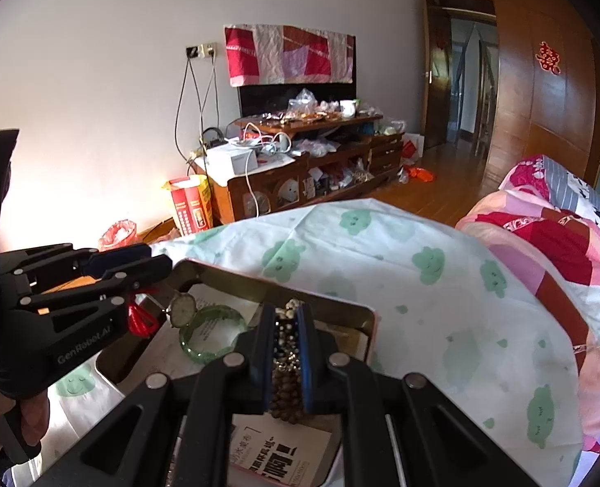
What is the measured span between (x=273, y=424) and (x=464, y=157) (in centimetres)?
372.9

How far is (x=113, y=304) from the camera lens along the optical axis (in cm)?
9.5

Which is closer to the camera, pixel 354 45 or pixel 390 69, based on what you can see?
pixel 354 45

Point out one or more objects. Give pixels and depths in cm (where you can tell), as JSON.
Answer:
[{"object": "tin", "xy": [331, 301], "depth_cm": 20.4}, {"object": "pendant", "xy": [181, 308], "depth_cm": 17.5}, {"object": "green jade bangle", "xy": [212, 334]}, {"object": "metallic bead chain", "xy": [286, 339]}]

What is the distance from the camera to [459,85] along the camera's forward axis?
9.238 feet

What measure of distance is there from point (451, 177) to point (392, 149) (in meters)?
0.935

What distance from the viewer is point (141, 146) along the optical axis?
1.065m

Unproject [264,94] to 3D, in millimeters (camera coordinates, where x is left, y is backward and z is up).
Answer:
(181, -1210, 828)

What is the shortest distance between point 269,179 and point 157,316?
3.200 feet

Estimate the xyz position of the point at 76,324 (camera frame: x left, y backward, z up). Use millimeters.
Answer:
(96, -72, -35)

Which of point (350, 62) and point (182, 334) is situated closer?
point (182, 334)

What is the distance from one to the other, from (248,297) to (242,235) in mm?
108

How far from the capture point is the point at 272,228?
34.4cm

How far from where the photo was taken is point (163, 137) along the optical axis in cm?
111.4

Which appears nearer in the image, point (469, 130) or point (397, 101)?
point (397, 101)

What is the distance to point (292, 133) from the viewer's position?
3.683 feet

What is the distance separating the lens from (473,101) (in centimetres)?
320.8

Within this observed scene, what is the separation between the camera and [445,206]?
164.3 centimetres
